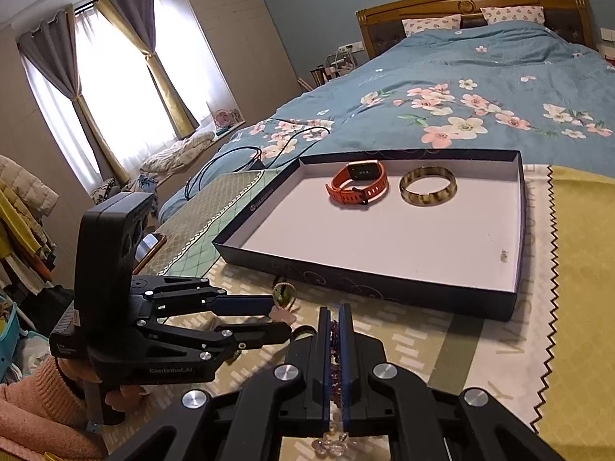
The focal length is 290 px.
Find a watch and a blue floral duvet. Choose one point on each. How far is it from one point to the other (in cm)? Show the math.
Watch: at (363, 170), depth ≈ 35.0 cm
Blue floral duvet: at (514, 86), depth ≈ 71.1 cm
Offset in the image plane ≈ 69.3 cm
Depth offset = 71.1 - 35.0 = 36.1 cm
Straight-line distance = sqrt(offset in the image plane^2 + depth offset^2) = sqrt(69.3^2 + 36.1^2) = 78.1 cm
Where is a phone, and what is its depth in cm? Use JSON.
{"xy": [153, 241], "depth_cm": 44.6}
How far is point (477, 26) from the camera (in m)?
1.398
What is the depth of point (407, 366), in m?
0.173
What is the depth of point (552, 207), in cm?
22.0
